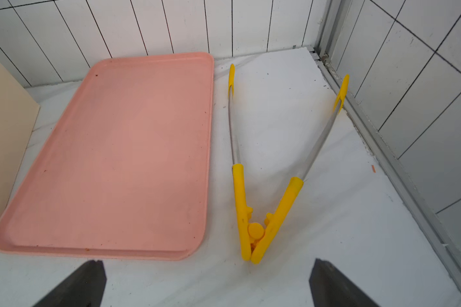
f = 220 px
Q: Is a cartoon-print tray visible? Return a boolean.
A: False
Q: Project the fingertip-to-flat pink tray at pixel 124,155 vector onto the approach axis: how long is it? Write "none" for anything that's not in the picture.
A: The flat pink tray at pixel 124,155 is 0.227m ahead.
